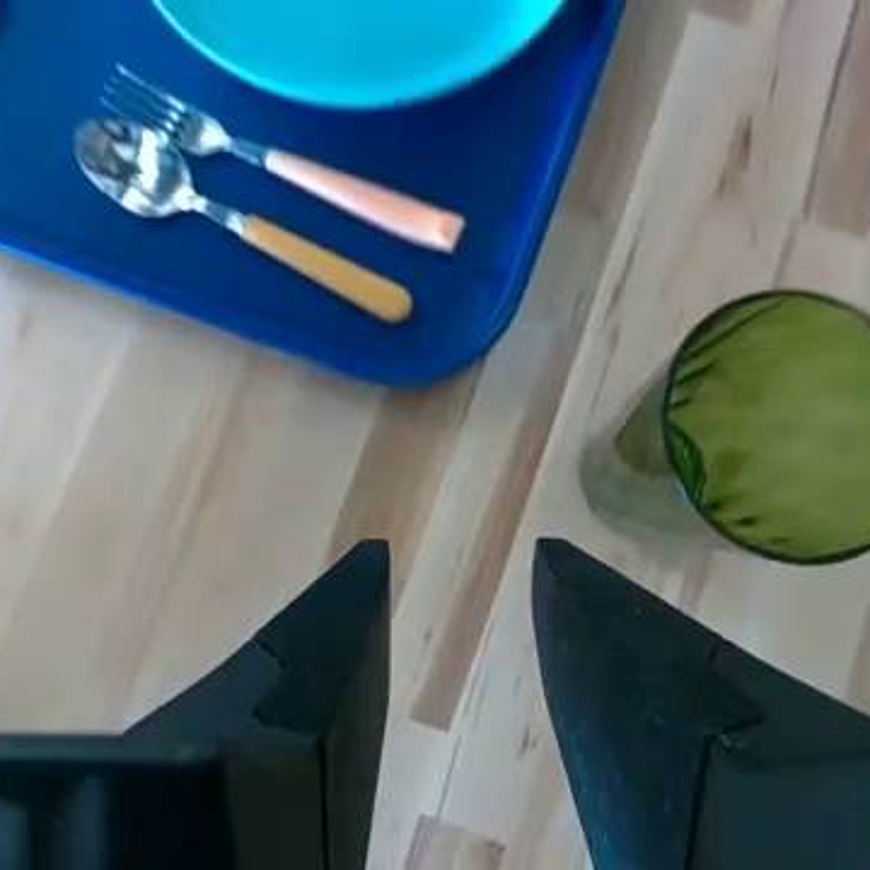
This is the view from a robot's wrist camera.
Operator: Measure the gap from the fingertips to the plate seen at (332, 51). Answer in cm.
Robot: About 38.3 centimetres.
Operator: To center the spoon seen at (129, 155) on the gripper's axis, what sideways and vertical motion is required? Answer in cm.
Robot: 15.2 centimetres left, then 5.7 centimetres up.
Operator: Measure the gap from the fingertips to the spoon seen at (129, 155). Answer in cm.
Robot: About 37.2 centimetres.
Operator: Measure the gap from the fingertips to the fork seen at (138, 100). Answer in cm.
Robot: About 41.0 centimetres.
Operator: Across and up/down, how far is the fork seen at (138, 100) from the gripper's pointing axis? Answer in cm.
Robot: 15.5 centimetres left, then 8.6 centimetres up.
